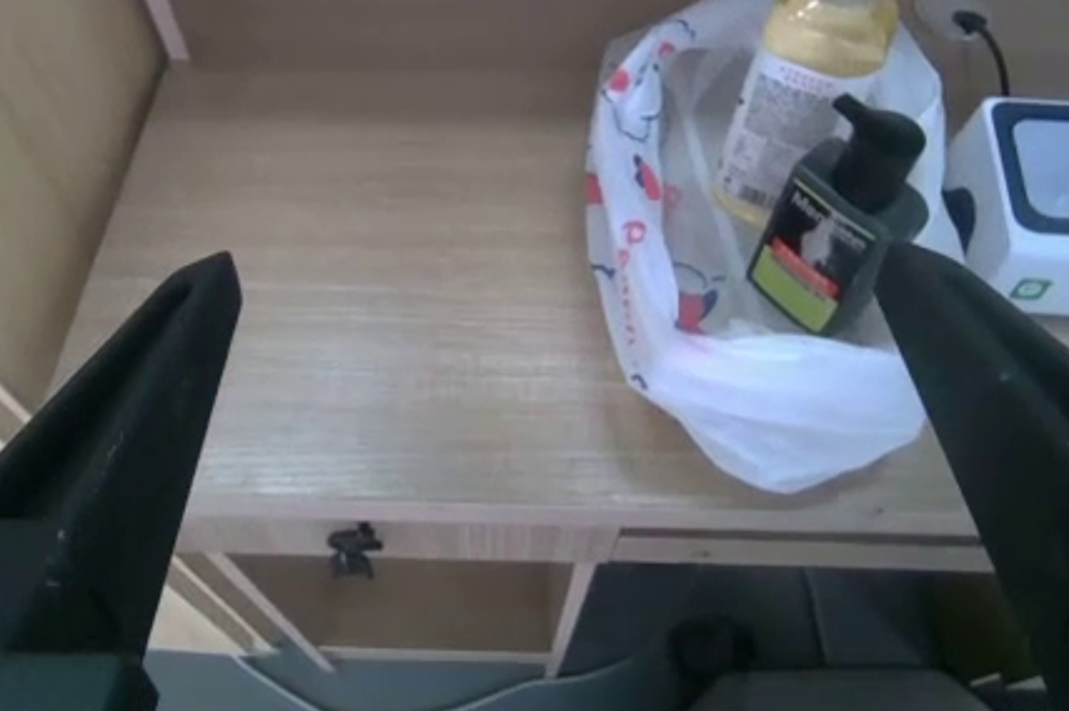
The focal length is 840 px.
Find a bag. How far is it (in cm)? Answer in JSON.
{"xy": [797, 406], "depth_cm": 37.9}
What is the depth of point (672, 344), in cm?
37.5
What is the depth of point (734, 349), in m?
0.361
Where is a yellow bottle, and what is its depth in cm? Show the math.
Pixel: (832, 21)
Edges: (759, 50), (869, 92)
Size in pixels = sqrt((869 - 759)^2 + (92 - 50)^2) = 118 px
Real size ≈ 5.9 cm
Depth = focal length * real size / size in pixels = 840 * 5.9 / 118 = 42.0 cm
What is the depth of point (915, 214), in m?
0.401
